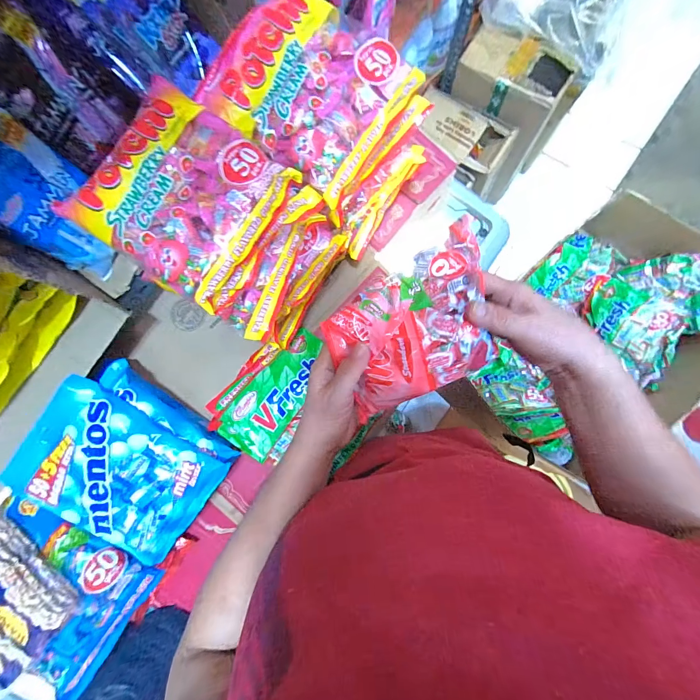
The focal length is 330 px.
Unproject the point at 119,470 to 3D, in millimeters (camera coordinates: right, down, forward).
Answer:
(-250, 130, 363)

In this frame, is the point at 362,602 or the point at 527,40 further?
the point at 527,40

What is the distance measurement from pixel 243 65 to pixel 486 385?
25.42 inches

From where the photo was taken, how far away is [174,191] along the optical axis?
0.958 feet

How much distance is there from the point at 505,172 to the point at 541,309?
3.625 feet

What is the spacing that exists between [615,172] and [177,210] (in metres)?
1.668

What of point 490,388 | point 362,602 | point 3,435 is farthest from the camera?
point 490,388

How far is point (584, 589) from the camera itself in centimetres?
16.7

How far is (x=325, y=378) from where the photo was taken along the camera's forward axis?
31.6 centimetres

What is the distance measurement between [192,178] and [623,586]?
404mm

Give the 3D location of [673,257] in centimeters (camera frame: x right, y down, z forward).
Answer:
(57.5, -16.4, 59.5)

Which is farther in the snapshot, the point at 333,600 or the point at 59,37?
the point at 59,37

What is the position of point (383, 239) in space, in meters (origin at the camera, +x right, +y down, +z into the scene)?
(0.049, -0.165, 0.500)

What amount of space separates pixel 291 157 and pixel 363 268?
8.19 inches

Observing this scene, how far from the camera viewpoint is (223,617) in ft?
0.905

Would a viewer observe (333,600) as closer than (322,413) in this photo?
Yes

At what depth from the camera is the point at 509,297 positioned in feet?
0.959

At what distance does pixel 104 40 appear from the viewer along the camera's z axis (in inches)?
14.08

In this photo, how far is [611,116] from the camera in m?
1.332

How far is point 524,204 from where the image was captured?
1390 millimetres

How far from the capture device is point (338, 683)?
0.535ft

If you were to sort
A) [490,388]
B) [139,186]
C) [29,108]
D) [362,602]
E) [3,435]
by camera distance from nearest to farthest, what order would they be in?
[362,602] → [139,186] → [29,108] → [3,435] → [490,388]

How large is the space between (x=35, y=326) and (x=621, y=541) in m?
0.548
